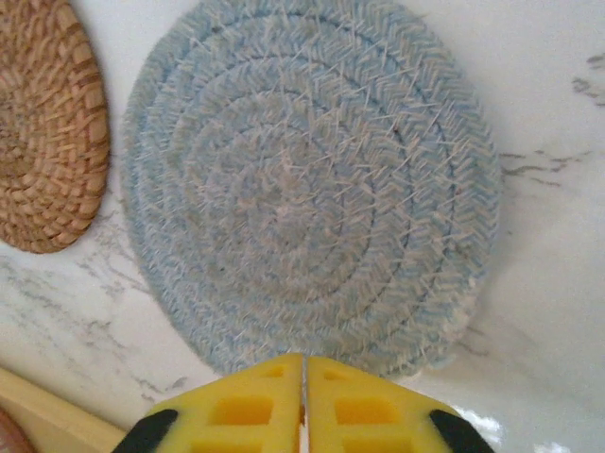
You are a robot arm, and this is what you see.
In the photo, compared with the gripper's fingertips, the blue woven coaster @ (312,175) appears higher.
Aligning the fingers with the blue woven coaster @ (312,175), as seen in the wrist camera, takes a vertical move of 4.7 cm up.
